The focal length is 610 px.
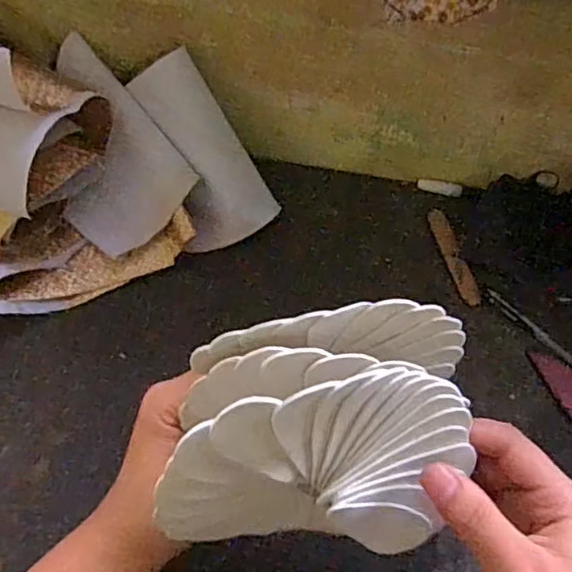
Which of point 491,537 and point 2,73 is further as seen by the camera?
point 2,73

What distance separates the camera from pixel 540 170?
0.463m

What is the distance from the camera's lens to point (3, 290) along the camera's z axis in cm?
44.1

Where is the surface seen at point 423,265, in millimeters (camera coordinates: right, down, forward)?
(108, -16, 466)

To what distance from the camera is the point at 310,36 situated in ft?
1.394

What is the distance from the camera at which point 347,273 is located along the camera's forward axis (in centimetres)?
46.5

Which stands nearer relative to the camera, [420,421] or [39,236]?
[420,421]

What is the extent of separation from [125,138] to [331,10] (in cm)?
17.9

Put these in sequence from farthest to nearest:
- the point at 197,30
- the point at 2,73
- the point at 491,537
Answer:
the point at 197,30 > the point at 2,73 > the point at 491,537

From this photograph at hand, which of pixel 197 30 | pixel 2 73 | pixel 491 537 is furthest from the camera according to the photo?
pixel 197 30

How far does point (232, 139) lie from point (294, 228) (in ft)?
0.270

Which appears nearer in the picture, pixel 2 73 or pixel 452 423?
pixel 452 423

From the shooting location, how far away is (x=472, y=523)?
243mm

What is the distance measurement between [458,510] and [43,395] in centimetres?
29.2

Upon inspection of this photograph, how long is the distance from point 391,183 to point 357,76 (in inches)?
3.81

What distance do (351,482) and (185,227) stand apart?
260 millimetres

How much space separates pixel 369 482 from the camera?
253 millimetres

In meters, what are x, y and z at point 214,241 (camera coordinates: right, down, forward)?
(-0.053, -0.034, 0.468)

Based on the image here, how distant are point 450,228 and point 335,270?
0.335 ft

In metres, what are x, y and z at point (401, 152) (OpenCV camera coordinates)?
(0.093, -0.107, 0.482)

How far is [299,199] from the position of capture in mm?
491

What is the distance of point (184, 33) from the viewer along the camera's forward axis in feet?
1.439

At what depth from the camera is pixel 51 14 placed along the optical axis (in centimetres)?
45.3
